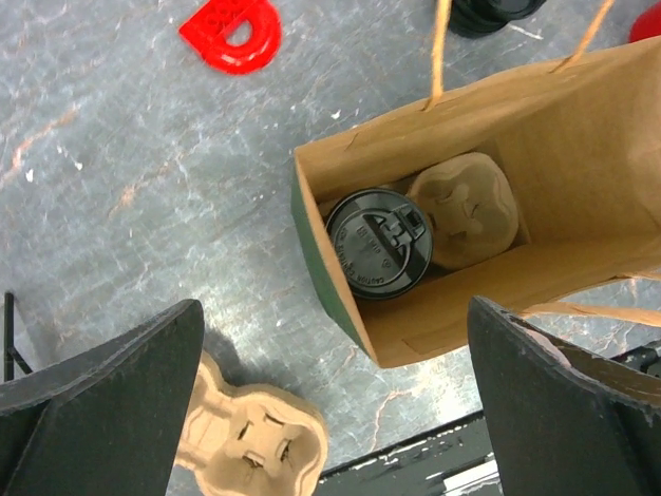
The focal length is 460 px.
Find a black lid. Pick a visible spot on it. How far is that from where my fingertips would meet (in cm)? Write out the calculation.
Where the fingertips would meet: at (332, 309), depth ≈ 14.9 cm
Black lid: at (376, 225), depth ≈ 35.3 cm
Forward = object depth − fingertip depth = 35.3 − 14.9 = 20.4 cm
Right of the fingertips ≈ 3.1 cm
Down from the fingertips ≈ -4.0 cm
Straight-line distance = √(forward² + right² + down²) = √(20.4² + 3.1² + (-4.0)²) = 21.0 cm
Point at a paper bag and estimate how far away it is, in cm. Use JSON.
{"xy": [600, 135], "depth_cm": 30.7}
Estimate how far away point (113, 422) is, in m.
0.090
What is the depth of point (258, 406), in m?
0.434
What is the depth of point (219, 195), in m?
0.472
